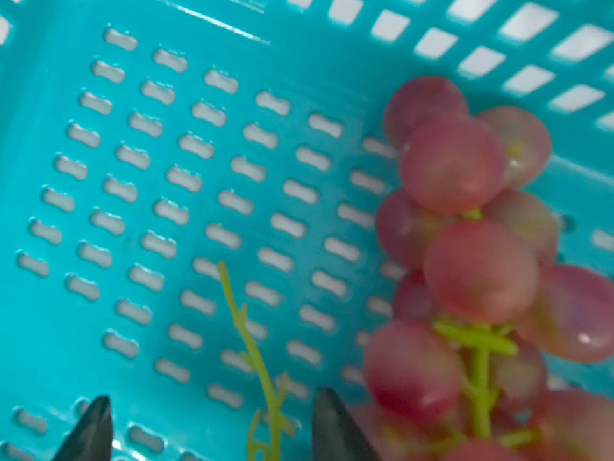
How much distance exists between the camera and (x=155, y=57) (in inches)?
4.38

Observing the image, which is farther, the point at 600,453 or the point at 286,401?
the point at 286,401

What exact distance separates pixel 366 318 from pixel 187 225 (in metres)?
0.05

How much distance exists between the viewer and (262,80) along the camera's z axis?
0.380 ft

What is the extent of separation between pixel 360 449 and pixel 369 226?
0.190 ft

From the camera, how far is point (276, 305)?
0.389 feet

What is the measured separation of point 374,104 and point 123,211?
74 millimetres

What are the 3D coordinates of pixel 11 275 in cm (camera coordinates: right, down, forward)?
(-8.2, 1.2, 10.6)

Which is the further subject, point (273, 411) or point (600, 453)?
point (273, 411)

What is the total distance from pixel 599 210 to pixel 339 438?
0.308 feet

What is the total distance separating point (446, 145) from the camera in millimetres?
93

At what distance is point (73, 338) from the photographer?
109 mm

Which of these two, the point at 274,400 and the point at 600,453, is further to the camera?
the point at 274,400

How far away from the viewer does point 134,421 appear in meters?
0.11

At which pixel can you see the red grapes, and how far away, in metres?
(469, 268), 0.089 metres

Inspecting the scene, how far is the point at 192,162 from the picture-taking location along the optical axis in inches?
4.46

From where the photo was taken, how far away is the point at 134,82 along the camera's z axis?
0.359 feet

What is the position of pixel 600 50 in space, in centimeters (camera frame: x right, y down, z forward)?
(5.5, -3.3, 9.5)
